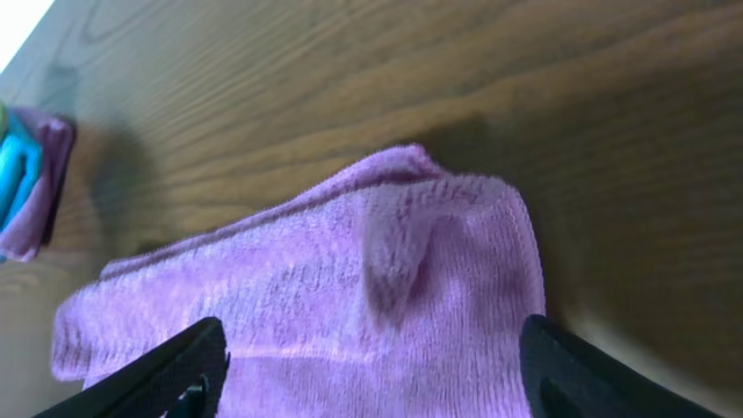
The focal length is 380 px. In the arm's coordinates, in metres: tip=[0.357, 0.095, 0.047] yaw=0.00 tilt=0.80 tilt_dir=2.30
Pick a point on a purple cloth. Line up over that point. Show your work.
Purple cloth: at (369, 288)
Spot straight below the gripper: (445, 320)
Offset right in the image ≈ -0.022 m
Offset up in the image ≈ 0.011 m
Image right, in the arm's axes = (cos(yaw), sin(yaw)) = (cos(0.00), sin(0.00)) = (1.000, 0.000)
Image up, in the arm's axes = (-sin(yaw), cos(yaw)) = (0.000, 1.000)
Move = offset right × image right + offset up × image up = -0.022 × (1.000, 0.000) + 0.011 × (0.000, 1.000) = (-0.022, 0.011) m
Target = tip + move = (0.357, 0.095) + (-0.022, 0.011) = (0.335, 0.106) m
Length of the move = √((-0.022)² + 0.011²) = 0.025 m
Already lined up (within 0.02 m)? 0.025 ≥ 0.02, so no
